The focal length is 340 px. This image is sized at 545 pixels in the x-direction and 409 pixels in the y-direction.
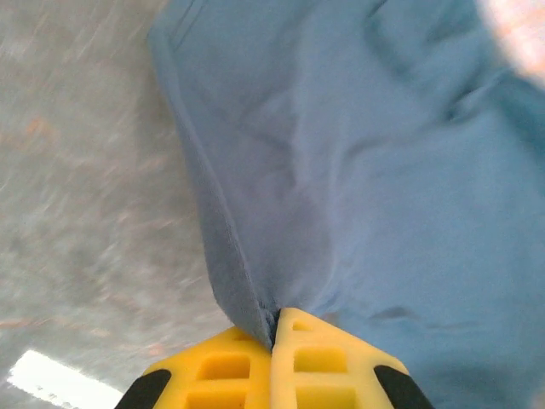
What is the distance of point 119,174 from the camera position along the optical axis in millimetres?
247

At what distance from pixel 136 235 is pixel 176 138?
3.18 inches

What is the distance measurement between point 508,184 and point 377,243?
0.652 ft

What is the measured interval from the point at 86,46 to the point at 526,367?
57.0 cm

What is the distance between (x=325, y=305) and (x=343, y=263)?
42mm

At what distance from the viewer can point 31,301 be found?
0.742ft

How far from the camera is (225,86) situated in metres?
0.28

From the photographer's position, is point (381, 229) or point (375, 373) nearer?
point (375, 373)

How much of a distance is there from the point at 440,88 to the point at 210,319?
33.7cm

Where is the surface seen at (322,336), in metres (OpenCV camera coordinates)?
(0.012, 0.030, 0.076)

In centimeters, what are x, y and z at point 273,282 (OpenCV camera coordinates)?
(0.5, 6.6, 28.8)

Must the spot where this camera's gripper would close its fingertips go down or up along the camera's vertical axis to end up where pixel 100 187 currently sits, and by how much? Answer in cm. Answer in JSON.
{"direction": "up", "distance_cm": 4.8}

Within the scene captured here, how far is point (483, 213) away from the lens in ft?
1.27

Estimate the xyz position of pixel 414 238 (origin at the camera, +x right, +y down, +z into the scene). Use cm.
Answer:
(15.6, 3.5, 35.6)

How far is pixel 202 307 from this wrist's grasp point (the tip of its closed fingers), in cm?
19.5

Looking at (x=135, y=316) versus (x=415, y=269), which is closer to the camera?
(x=135, y=316)

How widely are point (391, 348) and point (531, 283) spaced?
0.21 m

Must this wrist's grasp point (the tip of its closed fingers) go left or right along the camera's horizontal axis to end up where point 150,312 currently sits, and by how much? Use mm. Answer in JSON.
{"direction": "left", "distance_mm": 92}

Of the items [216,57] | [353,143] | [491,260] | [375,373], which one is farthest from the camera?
[491,260]

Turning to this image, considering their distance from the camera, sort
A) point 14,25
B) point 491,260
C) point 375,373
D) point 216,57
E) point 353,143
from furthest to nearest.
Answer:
point 491,260, point 353,143, point 216,57, point 14,25, point 375,373

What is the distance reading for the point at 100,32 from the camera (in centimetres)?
24.0

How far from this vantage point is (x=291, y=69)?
0.973 ft

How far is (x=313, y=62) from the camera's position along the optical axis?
306 mm

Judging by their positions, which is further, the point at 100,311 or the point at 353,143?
the point at 353,143

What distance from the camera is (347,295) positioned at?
0.32 m

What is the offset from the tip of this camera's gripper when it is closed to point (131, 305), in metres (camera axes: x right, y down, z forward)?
(-0.105, 0.041, 0.159)

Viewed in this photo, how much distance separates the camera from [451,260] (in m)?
0.37
